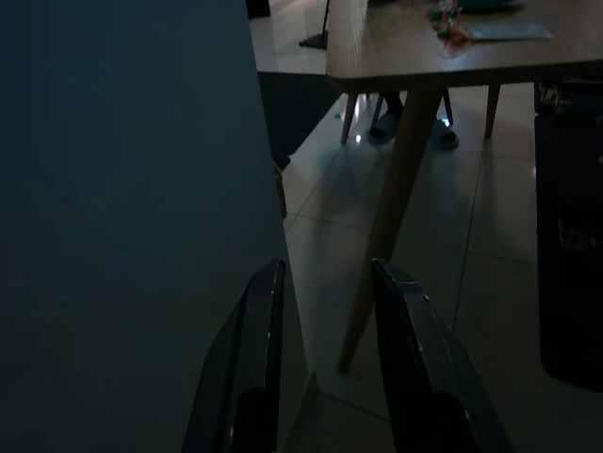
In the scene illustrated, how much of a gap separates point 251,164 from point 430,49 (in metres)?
0.267

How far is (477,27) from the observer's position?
492 millimetres

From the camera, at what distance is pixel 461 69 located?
1.375 ft

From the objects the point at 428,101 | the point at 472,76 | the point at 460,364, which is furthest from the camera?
the point at 428,101

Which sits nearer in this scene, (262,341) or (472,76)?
(262,341)

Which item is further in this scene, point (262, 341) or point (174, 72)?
point (174, 72)

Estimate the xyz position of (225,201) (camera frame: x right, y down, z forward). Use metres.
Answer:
(-0.079, -0.029, 0.386)

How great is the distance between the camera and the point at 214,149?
1.141 ft

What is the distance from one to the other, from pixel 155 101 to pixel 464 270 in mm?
1031

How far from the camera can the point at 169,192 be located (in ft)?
1.009

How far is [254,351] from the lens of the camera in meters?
0.075

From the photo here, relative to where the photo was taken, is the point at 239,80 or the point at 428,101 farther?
the point at 428,101

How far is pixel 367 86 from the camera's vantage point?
445 mm

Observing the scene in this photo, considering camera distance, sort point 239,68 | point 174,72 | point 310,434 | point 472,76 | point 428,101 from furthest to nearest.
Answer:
1. point 310,434
2. point 428,101
3. point 472,76
4. point 239,68
5. point 174,72

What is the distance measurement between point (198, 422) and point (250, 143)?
1.182 feet

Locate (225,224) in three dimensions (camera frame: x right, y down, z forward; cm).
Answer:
(-8.1, -0.6, 39.6)

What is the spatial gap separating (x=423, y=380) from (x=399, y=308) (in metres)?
0.019

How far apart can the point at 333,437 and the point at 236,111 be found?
748 millimetres

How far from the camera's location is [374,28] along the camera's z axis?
21.24 inches

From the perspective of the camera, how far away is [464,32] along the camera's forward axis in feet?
1.595

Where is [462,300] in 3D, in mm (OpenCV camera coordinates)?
(430, 191, 1027)

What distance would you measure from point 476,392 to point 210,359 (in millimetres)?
51

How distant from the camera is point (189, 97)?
306mm
